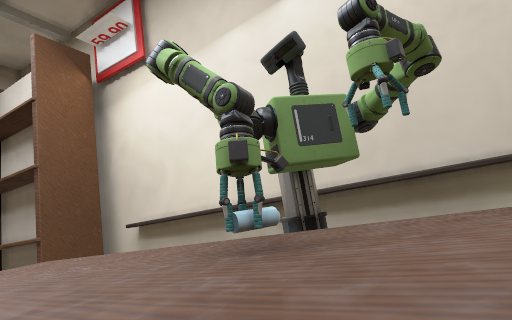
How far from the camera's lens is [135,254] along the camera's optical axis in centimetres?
87.9

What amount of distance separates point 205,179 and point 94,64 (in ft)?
5.815

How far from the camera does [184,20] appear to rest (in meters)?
2.286

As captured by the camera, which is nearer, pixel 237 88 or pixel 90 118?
pixel 237 88

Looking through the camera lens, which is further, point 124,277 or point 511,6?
point 511,6

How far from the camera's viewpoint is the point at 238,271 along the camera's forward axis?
1.170ft

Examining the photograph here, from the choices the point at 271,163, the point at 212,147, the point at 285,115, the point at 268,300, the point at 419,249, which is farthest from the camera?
the point at 212,147

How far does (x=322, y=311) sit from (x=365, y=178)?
1.470 meters

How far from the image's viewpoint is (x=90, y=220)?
2.268m

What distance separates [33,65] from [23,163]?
2.958 feet

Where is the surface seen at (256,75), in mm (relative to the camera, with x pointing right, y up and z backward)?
(3, 555, -1928)

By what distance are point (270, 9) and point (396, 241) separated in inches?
73.94

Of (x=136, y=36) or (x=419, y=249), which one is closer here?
(x=419, y=249)

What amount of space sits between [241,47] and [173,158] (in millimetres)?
951

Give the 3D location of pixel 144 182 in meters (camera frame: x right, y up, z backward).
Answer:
(-0.900, -0.182, -2.372)

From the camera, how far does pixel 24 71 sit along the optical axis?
3.529 metres

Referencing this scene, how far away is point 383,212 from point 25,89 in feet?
10.099

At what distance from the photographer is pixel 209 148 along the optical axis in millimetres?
2074

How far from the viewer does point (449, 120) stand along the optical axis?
1388 millimetres

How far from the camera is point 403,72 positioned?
31.90 inches

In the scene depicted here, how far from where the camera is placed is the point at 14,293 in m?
0.480

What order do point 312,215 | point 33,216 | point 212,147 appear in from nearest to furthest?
point 312,215, point 212,147, point 33,216

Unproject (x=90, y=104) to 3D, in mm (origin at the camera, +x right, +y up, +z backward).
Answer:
(-1402, 470, -2488)
